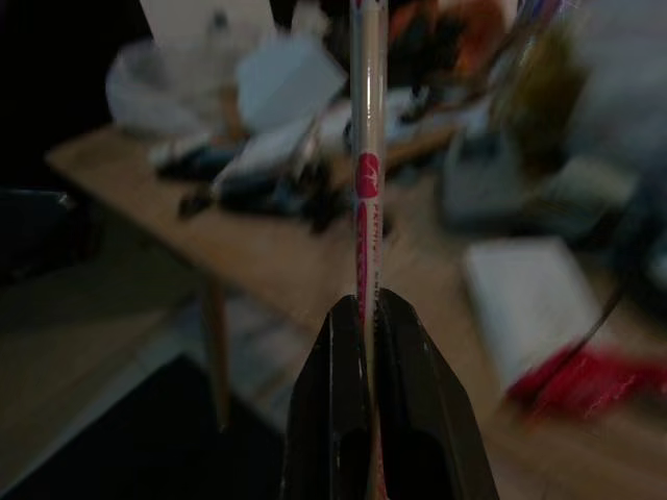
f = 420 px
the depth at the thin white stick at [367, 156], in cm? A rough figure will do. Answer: Roughly 10 cm.
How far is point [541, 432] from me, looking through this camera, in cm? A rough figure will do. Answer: 16 cm or so.
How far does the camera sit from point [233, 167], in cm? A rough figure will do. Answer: It's about 34 cm away.
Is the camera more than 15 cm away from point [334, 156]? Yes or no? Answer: yes
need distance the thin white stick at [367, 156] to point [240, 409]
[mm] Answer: That's roughly 1003 mm.
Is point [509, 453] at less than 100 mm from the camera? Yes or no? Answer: no
